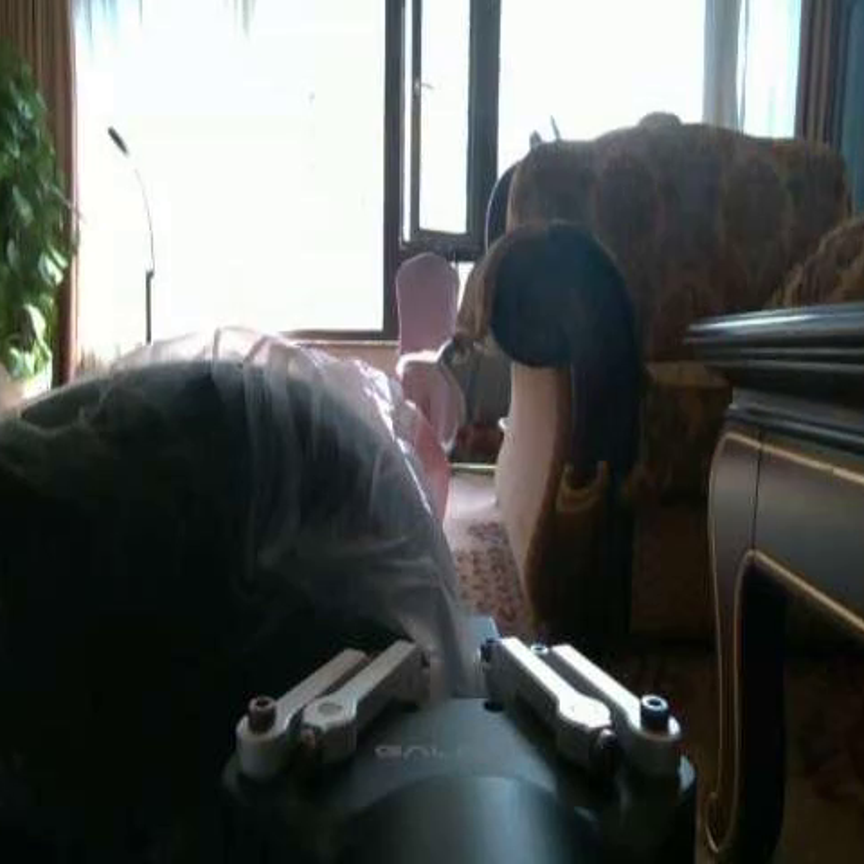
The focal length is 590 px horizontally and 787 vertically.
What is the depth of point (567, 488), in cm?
117.7
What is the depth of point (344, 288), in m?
3.911
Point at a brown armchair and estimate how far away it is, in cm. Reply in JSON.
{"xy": [650, 229], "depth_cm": 163.6}
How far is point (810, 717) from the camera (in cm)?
101.9
